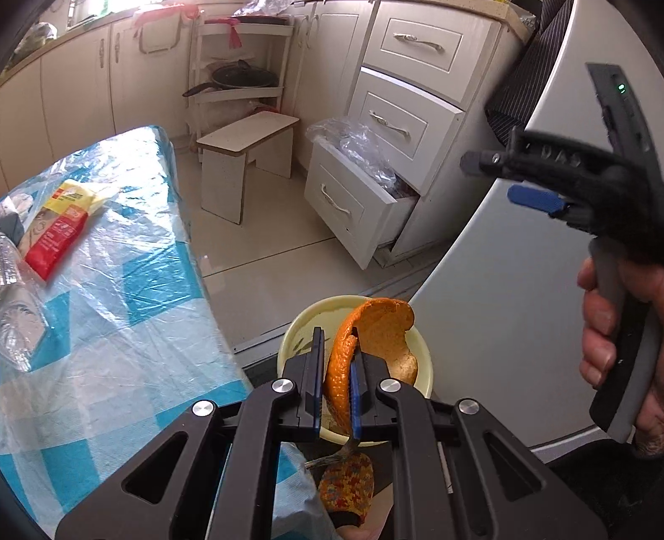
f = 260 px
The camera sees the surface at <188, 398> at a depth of 103 mm.
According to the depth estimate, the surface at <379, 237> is 577 mm from the camera.
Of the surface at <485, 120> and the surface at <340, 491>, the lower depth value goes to the surface at <340, 491>.
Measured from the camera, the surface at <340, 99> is 633 mm away.
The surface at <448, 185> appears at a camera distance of 542 mm.
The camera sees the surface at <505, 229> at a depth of 273 mm.
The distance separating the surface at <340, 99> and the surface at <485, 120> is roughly 414 mm.
